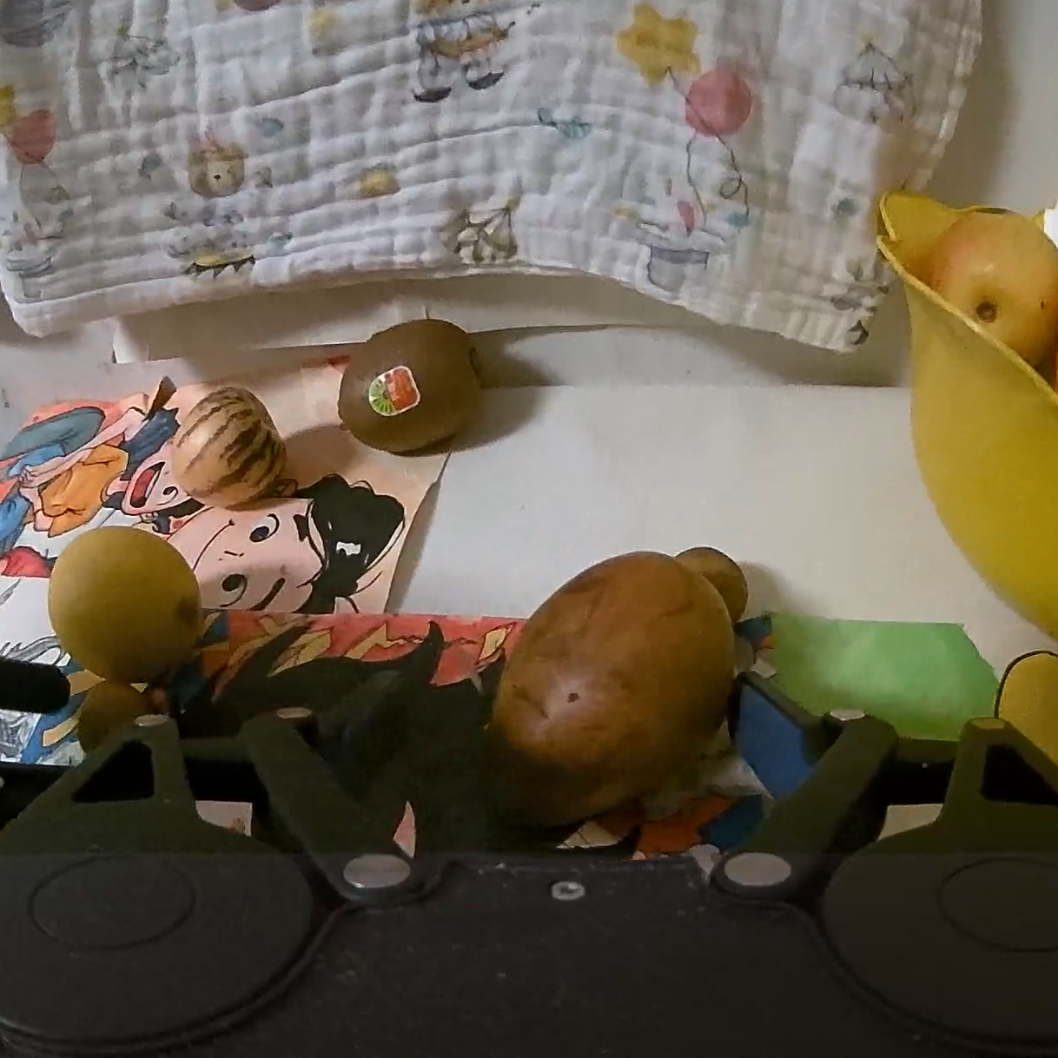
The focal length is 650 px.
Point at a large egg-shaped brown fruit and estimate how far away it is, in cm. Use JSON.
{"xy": [621, 671], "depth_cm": 13.1}
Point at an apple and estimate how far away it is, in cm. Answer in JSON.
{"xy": [993, 263], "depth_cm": 16.1}
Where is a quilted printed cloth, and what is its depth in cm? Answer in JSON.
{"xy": [679, 115], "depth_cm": 19.3}
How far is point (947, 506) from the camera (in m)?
0.190
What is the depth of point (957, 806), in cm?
6.1
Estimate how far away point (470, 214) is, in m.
0.239
